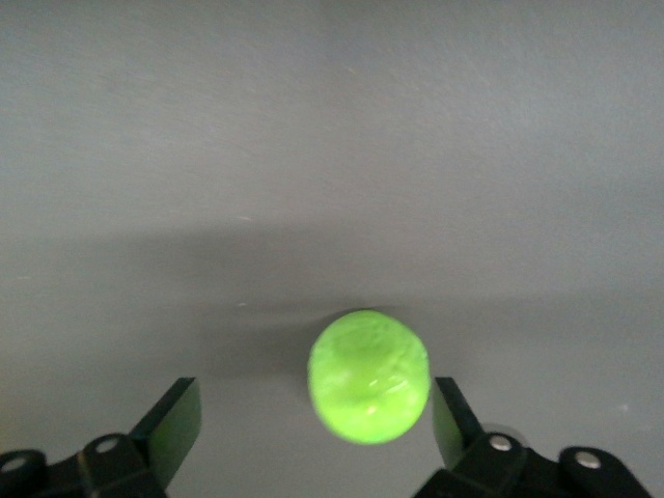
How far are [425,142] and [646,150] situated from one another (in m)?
0.139

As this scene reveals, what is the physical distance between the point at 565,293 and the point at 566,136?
0.105m

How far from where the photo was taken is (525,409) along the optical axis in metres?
0.301

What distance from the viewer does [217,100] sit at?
0.254 meters

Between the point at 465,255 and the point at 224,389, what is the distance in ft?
0.672

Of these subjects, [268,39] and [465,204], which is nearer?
[268,39]

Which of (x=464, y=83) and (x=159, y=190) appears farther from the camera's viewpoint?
(x=159, y=190)

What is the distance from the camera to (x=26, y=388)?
1.037 ft

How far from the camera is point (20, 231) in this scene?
0.283 meters

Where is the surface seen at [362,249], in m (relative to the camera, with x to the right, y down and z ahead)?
(0.019, -0.001, 0.274)

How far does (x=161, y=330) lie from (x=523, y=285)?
0.262 meters

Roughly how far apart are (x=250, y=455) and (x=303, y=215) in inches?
7.98

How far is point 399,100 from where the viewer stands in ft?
0.817

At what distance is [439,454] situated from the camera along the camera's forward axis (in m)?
0.315

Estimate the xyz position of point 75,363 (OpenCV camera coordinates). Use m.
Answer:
(-0.201, 0.088, 0.308)

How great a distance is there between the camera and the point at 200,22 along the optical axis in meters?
0.243

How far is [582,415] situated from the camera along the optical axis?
11.82 inches

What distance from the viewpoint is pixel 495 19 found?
23.6 centimetres

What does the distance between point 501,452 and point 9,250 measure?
1.105 feet

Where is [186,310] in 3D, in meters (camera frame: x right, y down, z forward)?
(-0.108, 0.044, 0.292)

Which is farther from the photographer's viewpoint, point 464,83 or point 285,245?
point 285,245
